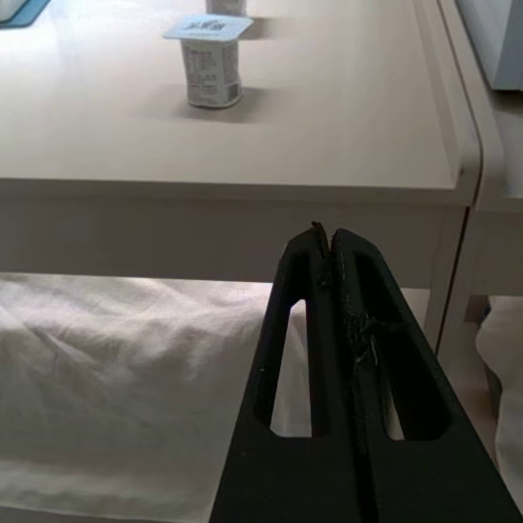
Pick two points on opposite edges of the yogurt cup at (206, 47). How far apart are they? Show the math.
Physical size ~ 7.4 cm
Endpoints: (201, 106), (209, 14)
Apparent size = sqrt((209 - 201)**2 + (106 - 14)**2) = 92 px
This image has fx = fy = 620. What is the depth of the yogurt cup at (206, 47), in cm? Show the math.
Depth = focal length * physical size / apparent size = 620 * 7.4 / 92 = 49.9 cm
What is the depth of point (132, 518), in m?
0.801
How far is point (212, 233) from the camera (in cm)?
47.4
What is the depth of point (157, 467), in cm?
80.2
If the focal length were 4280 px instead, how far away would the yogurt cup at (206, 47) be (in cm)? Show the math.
Depth = focal length * physical size / apparent size = 4280 * 7.4 / 92 = 344.3 cm
